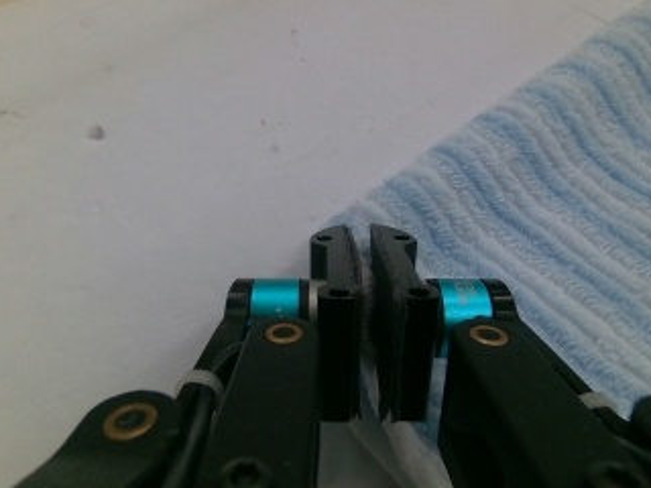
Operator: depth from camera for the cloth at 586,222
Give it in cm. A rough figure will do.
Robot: 11 cm.
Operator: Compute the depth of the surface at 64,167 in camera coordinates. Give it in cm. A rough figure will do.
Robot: 14 cm.
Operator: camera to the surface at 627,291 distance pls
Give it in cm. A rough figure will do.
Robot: 10 cm.
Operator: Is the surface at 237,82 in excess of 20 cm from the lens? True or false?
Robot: False.
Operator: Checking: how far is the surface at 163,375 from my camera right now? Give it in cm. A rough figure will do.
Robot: 10 cm.
